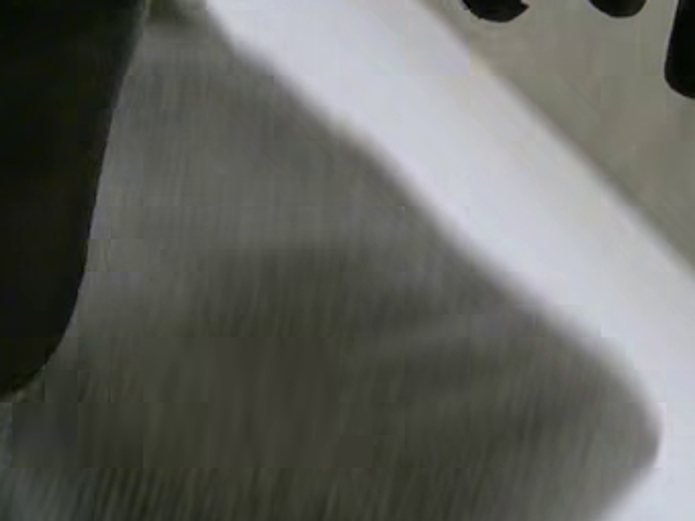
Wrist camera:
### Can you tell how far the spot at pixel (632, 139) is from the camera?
64.3 cm.

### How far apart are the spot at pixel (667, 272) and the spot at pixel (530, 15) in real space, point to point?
25.8 cm.

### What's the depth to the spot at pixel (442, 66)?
67.2 cm.

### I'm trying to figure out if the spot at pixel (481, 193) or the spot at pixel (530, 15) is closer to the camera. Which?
The spot at pixel (481, 193).

